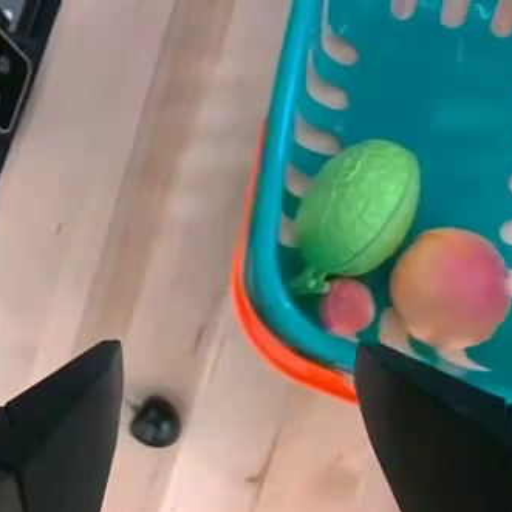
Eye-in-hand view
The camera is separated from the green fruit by 21.6 cm.
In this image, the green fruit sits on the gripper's right.
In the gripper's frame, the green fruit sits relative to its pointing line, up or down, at 0.9 cm up.
